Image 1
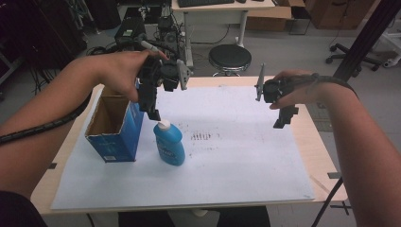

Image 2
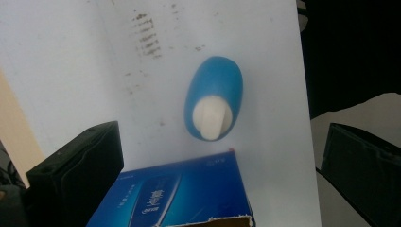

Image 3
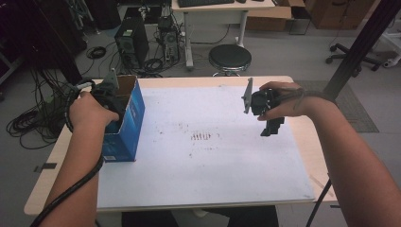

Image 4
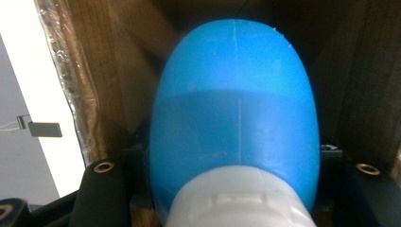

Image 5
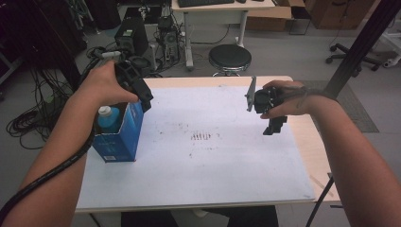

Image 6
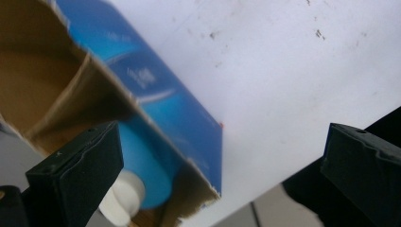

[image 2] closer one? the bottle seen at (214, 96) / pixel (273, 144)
the bottle seen at (214, 96)

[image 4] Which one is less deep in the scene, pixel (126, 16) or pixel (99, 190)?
pixel (99, 190)

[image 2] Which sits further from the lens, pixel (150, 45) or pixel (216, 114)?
pixel (150, 45)

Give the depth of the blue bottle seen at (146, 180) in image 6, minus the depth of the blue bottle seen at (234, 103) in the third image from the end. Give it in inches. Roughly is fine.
4 inches

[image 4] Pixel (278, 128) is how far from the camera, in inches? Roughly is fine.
3 inches

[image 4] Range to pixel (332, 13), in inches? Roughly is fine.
4 inches

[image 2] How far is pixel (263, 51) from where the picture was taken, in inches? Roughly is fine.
13 inches

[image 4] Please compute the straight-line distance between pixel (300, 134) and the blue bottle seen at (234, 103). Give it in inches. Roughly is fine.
1 inch

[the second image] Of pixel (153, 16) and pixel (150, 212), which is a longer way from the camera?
pixel (153, 16)

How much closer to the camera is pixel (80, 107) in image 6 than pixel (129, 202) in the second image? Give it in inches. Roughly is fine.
3 inches

